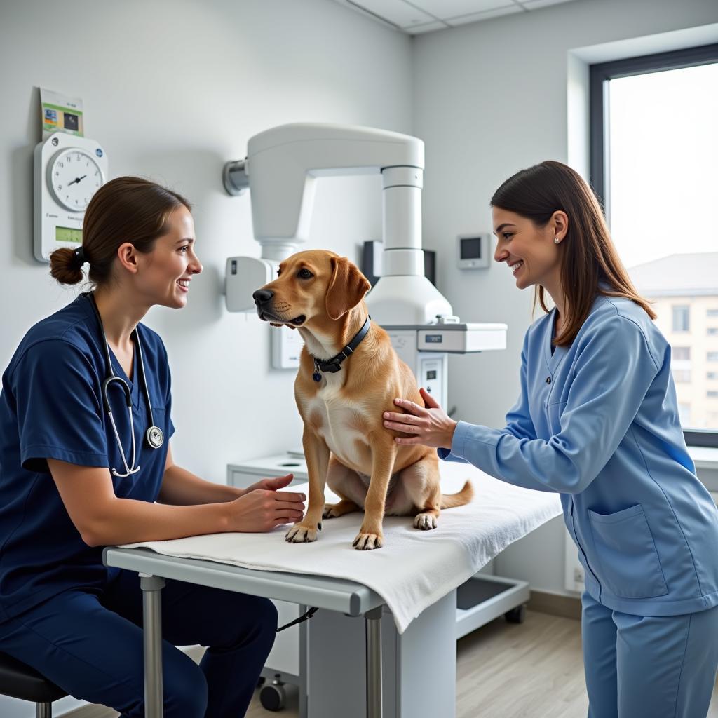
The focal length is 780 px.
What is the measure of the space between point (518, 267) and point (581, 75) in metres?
2.22

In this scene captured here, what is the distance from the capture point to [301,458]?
2820 millimetres

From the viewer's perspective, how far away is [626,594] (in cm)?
127

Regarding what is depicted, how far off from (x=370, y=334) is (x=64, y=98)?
1.24 m

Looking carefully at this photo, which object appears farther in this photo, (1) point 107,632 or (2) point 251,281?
(2) point 251,281

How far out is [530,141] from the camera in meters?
3.27

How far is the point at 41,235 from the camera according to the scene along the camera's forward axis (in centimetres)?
205

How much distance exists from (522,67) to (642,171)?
67 centimetres

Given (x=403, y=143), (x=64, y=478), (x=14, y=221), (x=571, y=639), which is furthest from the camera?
(x=571, y=639)

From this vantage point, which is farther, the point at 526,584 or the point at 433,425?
the point at 526,584

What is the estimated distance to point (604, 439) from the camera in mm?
1203

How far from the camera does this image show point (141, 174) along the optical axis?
2.37 m

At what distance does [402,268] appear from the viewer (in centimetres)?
250

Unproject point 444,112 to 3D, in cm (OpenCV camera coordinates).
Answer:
(39, -111, 352)

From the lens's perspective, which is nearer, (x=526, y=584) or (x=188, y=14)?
(x=188, y=14)

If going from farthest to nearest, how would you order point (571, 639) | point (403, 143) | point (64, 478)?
point (571, 639) > point (403, 143) > point (64, 478)

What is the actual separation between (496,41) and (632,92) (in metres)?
0.62

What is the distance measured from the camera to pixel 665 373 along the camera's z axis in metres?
1.29

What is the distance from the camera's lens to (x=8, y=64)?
2.00 m

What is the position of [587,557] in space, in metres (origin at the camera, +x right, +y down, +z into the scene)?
(0.40, 0.34, 1.35)

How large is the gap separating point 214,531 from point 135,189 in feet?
2.19

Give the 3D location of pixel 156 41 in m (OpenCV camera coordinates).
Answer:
(-0.63, -0.98, 2.41)

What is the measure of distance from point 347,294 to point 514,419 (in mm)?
476
